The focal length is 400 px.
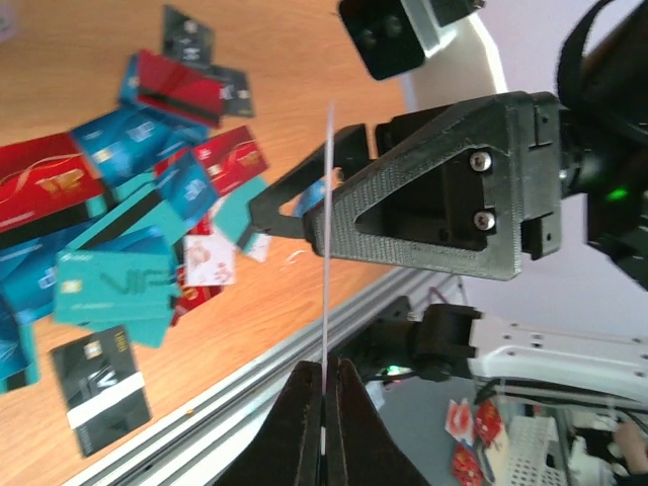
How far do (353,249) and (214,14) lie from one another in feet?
1.313

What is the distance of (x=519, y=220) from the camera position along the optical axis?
5.70 inches

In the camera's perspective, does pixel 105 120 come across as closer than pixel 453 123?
No

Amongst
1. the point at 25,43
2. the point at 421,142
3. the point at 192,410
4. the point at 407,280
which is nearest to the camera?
the point at 421,142

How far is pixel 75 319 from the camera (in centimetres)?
29.5

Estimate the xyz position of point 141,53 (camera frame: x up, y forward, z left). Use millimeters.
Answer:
(169, 355, 162)

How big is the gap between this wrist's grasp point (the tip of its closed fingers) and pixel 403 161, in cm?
7.5

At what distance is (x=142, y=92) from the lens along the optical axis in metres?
0.351

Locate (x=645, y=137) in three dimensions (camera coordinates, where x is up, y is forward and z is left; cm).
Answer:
(4.6, 17.8, -14.7)

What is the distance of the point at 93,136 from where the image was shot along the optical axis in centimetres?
31.8

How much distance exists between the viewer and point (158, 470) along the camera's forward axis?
0.330 metres

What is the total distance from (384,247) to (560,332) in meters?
0.375

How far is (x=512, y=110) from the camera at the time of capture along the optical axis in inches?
5.40

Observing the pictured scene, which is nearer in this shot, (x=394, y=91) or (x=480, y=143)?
(x=480, y=143)

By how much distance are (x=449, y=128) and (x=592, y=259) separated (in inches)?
25.46

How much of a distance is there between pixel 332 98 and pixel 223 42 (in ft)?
0.597

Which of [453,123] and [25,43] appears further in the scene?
[25,43]

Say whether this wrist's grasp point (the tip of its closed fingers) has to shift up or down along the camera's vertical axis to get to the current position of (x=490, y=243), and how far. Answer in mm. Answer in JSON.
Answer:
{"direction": "up", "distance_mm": 33}

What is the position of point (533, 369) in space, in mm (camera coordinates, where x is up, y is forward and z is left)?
(-134, 410, -221)

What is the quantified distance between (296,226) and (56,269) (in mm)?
209

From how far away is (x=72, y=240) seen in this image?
0.298 metres

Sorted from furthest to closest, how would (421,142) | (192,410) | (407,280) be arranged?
(407,280), (192,410), (421,142)

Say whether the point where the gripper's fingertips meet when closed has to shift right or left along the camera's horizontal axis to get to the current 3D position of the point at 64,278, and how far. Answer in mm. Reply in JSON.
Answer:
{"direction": "left", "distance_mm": 191}

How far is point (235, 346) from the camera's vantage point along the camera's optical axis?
400 mm

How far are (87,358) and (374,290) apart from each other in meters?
0.384

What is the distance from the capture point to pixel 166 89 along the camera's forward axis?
36.8 centimetres

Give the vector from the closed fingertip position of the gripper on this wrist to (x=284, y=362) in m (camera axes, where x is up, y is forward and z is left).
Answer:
(-0.104, 0.349, 0.042)
